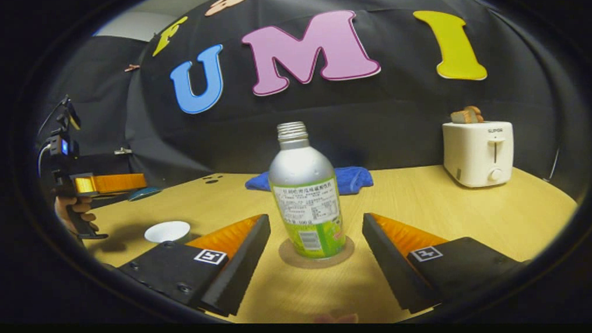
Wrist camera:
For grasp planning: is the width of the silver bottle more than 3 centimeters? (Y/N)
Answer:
Y.
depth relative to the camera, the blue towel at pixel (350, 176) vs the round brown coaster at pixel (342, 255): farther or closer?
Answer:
Farther.
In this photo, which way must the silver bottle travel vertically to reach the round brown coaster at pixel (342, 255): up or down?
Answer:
Down.
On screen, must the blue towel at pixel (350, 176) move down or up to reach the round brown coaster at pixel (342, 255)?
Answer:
Down.
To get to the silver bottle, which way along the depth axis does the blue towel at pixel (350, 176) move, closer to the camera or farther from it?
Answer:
Closer.
